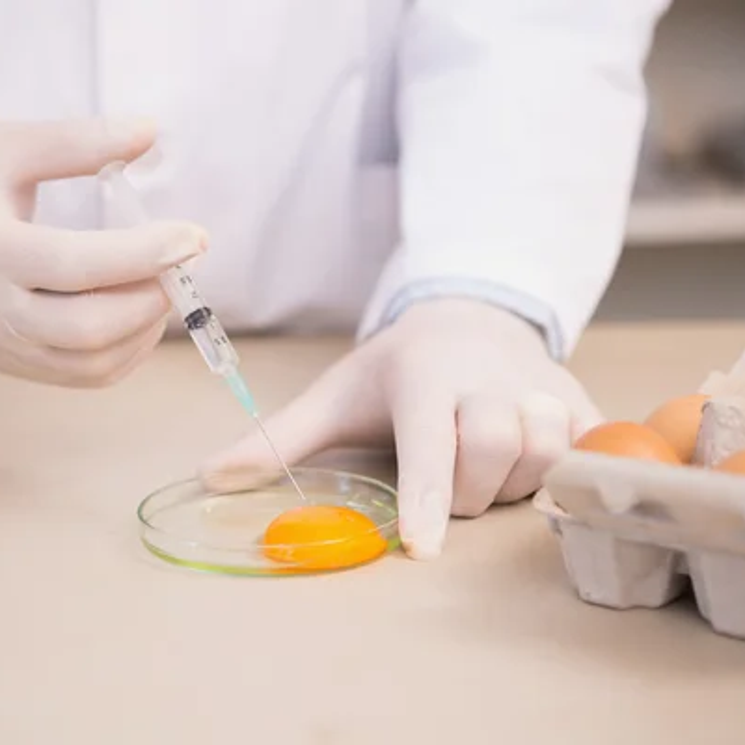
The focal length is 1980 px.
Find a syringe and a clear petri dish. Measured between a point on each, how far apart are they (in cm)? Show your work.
Syringe: at (190, 304), depth ~ 73.4 cm
Clear petri dish: at (248, 518), depth ~ 72.5 cm
Difference across the image ~ 8.1 cm
Depth difference = 73.4 - 72.5 = 0.9 cm
Straight-line distance = sqrt(difference across the image**2 + depth difference**2) = sqrt(8.1**2 + 0.9**2) = 8.1 cm
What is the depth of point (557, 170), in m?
0.90
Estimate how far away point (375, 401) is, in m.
0.79
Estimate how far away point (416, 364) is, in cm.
77.3
